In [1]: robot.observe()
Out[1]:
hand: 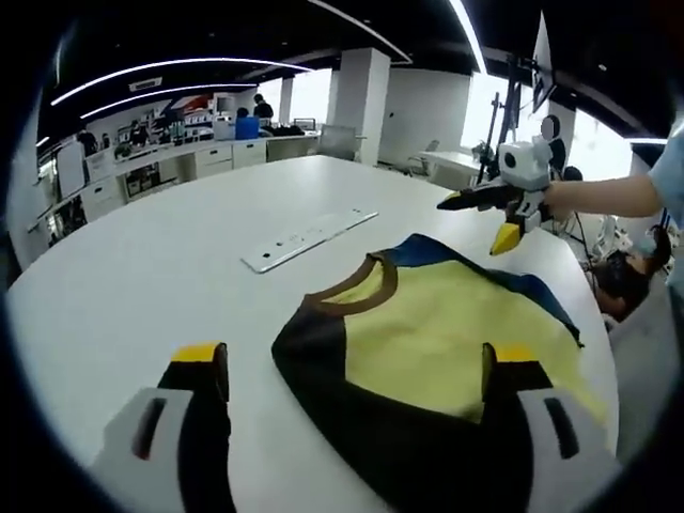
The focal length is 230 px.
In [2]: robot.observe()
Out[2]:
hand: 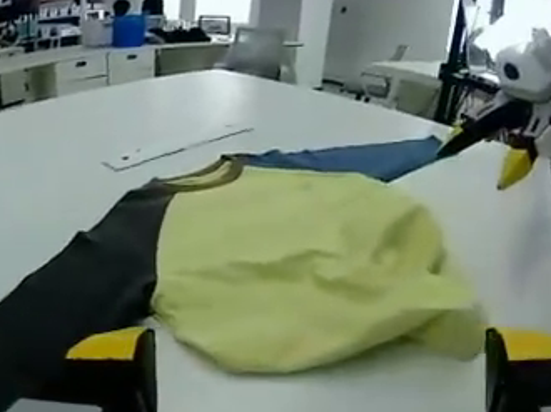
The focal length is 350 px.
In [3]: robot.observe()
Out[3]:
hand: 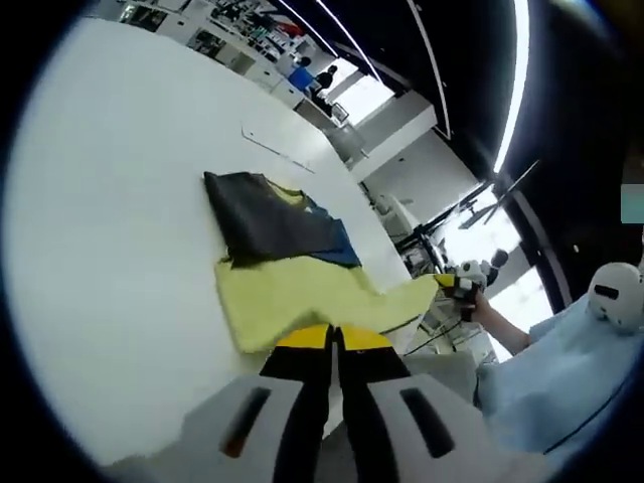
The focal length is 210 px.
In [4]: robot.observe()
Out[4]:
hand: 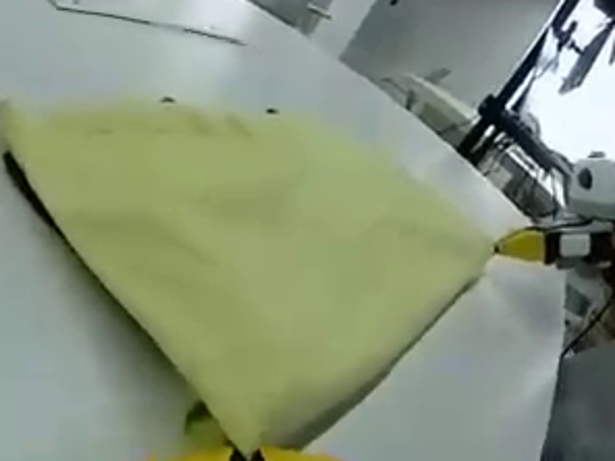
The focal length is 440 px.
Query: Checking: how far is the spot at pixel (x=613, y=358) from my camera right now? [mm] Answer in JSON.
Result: {"result_mm": 311}
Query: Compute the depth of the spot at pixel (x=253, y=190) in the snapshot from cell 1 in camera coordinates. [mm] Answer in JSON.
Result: {"result_mm": 548}
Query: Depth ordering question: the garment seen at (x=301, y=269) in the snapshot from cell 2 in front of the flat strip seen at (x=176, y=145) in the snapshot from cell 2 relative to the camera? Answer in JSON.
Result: {"result": true}
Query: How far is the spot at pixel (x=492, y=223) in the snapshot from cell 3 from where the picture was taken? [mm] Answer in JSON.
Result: {"result_mm": 3758}
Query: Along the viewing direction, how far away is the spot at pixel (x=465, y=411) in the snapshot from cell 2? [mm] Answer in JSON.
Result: {"result_mm": 184}
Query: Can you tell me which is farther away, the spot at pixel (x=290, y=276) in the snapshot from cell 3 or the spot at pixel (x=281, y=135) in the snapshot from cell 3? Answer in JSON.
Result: {"result": "spot at pixel (x=281, y=135) in the snapshot from cell 3"}
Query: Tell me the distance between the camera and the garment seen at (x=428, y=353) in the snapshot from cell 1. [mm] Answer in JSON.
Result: {"result_mm": 194}
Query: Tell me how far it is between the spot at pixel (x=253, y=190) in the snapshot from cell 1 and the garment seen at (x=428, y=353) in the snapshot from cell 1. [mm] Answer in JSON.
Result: {"result_mm": 554}
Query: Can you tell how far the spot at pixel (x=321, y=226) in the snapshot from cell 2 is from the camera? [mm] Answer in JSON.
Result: {"result_mm": 374}
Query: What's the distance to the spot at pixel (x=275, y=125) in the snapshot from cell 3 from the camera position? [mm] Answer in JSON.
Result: {"result_mm": 648}
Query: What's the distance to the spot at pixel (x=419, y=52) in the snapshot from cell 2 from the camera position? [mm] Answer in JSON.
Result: {"result_mm": 4425}
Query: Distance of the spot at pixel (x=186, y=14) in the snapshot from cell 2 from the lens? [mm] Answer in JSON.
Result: {"result_mm": 5794}
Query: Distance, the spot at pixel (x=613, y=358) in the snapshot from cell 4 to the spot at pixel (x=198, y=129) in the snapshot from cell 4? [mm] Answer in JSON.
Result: {"result_mm": 393}
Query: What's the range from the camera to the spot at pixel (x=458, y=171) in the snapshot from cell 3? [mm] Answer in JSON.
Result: {"result_mm": 4374}
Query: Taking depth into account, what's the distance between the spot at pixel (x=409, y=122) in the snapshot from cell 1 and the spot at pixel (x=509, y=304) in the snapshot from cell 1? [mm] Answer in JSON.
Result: {"result_mm": 5188}
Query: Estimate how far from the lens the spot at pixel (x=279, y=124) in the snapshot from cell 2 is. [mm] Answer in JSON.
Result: {"result_mm": 705}
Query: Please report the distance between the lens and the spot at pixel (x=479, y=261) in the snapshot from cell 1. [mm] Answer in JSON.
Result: {"result_mm": 360}
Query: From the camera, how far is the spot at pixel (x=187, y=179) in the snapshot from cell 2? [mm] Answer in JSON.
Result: {"result_mm": 451}
